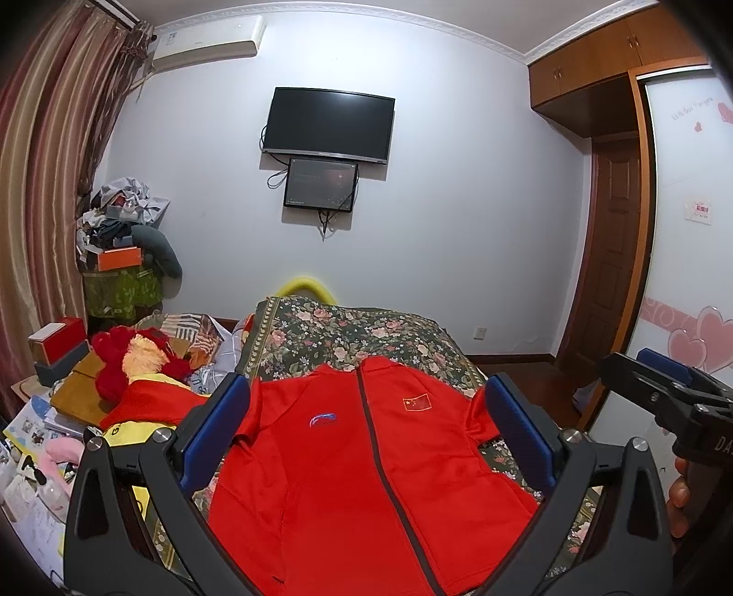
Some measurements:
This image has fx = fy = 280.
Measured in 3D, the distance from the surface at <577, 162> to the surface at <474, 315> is 1.65 m.
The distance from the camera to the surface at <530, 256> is 1.87 m.
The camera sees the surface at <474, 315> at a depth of 1.94 m.
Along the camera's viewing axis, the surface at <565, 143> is 1.65 m out.
